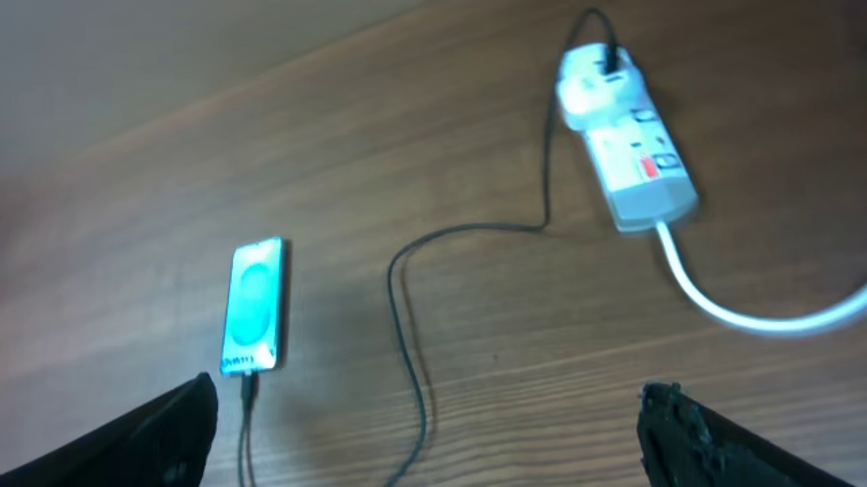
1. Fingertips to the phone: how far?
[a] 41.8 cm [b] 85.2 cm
[a] 41.8 cm
